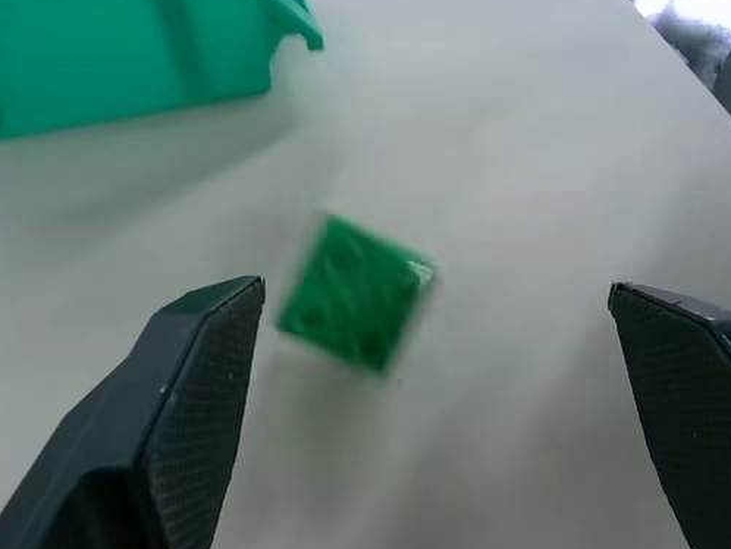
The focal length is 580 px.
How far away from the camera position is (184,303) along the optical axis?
86 mm

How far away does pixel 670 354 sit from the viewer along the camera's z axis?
81 mm

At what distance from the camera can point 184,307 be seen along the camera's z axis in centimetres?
8.3

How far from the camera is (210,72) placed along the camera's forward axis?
0.796 ft

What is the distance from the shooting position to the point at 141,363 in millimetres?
69

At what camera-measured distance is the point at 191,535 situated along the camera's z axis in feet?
0.225

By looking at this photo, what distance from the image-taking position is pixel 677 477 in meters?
0.080

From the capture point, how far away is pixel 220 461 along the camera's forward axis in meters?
0.079

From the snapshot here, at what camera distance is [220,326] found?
80 millimetres
